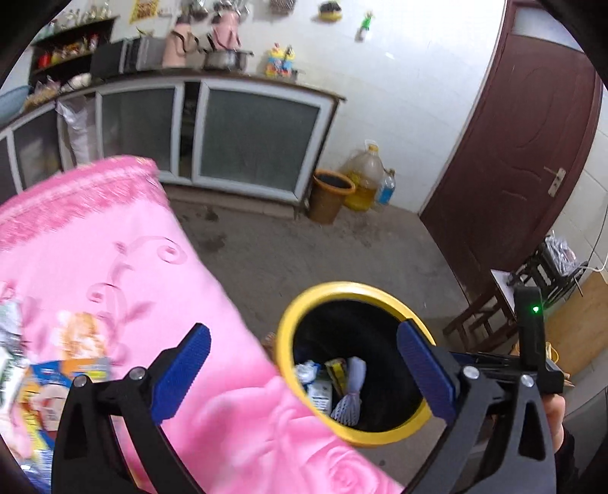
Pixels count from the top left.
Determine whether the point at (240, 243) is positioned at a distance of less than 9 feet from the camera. Yes.
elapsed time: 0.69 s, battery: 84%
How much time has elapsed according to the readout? 0.69 s
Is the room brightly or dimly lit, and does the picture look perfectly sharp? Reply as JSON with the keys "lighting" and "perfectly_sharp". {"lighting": "bright", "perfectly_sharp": false}
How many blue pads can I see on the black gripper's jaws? Two
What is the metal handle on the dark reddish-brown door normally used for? It is used to open and close the door.
